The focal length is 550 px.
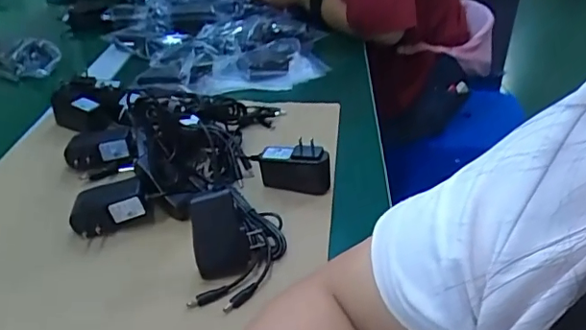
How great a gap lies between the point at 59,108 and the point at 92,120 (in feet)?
0.201

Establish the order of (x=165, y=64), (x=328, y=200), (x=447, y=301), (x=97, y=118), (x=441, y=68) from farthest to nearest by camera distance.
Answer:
(x=441, y=68), (x=165, y=64), (x=97, y=118), (x=328, y=200), (x=447, y=301)

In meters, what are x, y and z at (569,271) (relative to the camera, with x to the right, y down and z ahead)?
(0.104, 0.040, 0.206)

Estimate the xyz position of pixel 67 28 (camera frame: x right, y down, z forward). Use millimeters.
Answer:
(-445, -271, 1078)

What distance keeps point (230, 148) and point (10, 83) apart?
49.9cm

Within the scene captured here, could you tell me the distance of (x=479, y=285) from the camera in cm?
24.4

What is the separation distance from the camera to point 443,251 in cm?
26.8

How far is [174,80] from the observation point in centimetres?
76.4

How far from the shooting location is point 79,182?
591mm

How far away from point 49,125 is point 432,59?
0.756 metres

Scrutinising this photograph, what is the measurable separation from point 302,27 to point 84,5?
547 millimetres

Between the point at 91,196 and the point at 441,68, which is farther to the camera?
the point at 441,68

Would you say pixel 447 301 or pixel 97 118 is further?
pixel 97 118

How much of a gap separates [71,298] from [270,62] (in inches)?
17.74

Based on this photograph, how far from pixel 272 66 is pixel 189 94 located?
0.141m

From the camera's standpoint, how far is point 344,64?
897 mm

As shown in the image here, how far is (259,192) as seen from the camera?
59.2 centimetres

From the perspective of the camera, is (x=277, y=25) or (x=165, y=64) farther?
(x=277, y=25)

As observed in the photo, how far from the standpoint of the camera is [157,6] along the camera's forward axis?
1024 mm

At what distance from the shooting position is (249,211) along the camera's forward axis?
1.671 ft

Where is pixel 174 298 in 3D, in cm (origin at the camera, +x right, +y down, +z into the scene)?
(-9.8, 11.0, 44.9)

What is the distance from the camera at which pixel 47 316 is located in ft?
1.775

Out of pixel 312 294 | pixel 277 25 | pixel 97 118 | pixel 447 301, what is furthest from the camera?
pixel 277 25
